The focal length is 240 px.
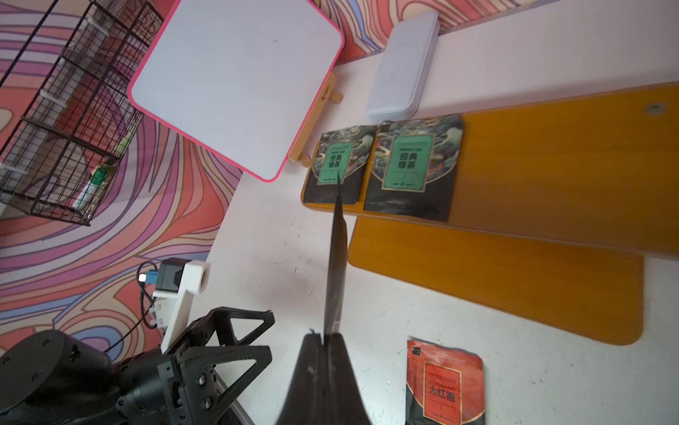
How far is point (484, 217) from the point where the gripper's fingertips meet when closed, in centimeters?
14.3

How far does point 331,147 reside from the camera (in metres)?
0.280

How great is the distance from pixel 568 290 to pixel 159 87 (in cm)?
60.8

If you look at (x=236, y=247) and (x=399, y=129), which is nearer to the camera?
(x=399, y=129)

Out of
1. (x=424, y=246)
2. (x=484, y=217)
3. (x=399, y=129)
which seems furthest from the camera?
(x=424, y=246)

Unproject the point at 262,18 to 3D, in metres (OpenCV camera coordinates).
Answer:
(-0.126, -0.350, 0.460)

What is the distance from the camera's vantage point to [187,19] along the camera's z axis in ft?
1.342

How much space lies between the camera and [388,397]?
29.2 cm

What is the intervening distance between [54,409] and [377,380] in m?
0.319

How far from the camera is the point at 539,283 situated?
242mm

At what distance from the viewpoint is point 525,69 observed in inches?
13.09

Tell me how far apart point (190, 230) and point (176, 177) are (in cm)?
13.4

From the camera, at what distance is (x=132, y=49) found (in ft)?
1.609

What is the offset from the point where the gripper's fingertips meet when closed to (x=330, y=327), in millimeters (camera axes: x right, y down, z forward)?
(0, -9, -3)

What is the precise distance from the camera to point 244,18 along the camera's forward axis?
448 millimetres

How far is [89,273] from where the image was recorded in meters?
0.517

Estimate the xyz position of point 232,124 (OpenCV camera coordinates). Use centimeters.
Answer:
(-18.1, -15.5, 45.2)

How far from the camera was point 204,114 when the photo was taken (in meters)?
0.433

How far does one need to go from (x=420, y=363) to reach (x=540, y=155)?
0.238m

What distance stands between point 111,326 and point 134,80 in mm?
516

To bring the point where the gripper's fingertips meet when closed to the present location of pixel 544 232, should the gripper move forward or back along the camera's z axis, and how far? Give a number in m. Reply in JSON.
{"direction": "forward", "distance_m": 0.053}

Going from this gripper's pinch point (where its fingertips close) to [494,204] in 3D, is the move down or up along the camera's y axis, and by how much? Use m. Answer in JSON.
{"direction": "up", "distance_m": 0.056}

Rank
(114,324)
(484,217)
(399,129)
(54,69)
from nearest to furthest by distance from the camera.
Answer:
(484,217) < (399,129) < (54,69) < (114,324)

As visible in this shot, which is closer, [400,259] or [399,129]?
[399,129]

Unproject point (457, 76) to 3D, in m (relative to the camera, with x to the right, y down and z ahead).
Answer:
(0.214, -0.209, 0.392)

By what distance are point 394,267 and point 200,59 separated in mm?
464

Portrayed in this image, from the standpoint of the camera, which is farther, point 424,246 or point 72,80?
point 72,80
